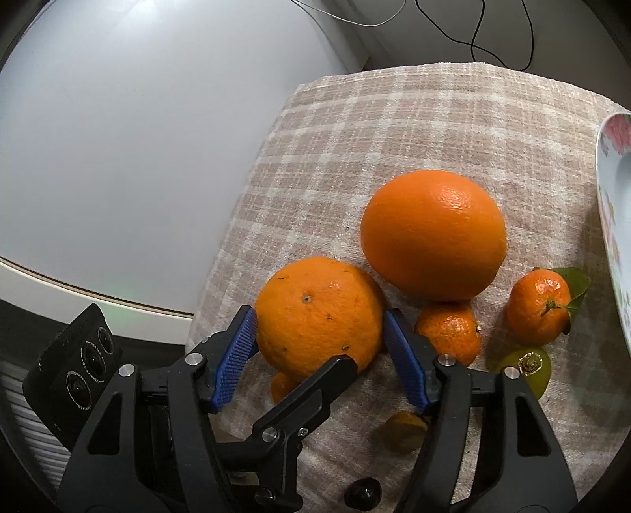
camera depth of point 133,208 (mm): 193
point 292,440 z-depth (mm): 68
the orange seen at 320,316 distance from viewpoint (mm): 107
